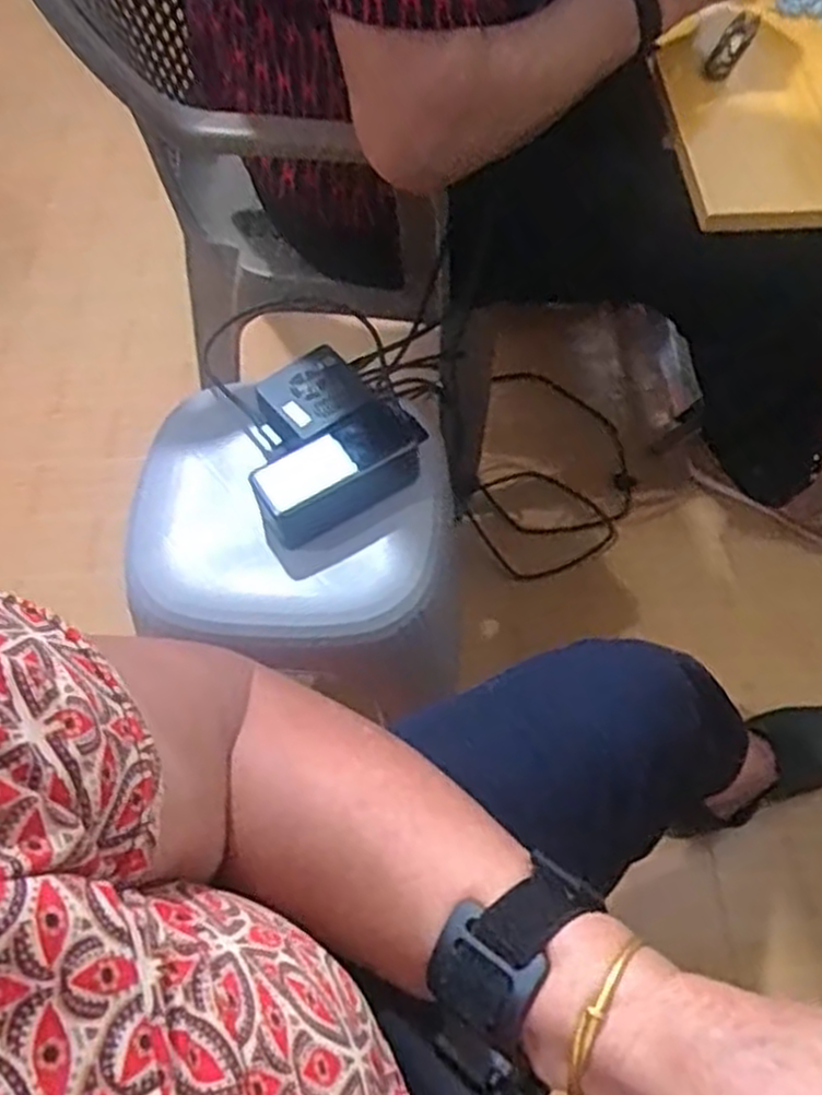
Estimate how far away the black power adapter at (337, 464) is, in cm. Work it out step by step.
Edges: (264, 520), (419, 426)
True size: about 14.5 cm
Apparent size = sqrt((419 - 264)^2 + (520 - 426)^2) = 181 px
Focal length: about 860 px
Depth = focal length * true size / apparent size = 860 * 14.5 / 181 = 68.9 cm
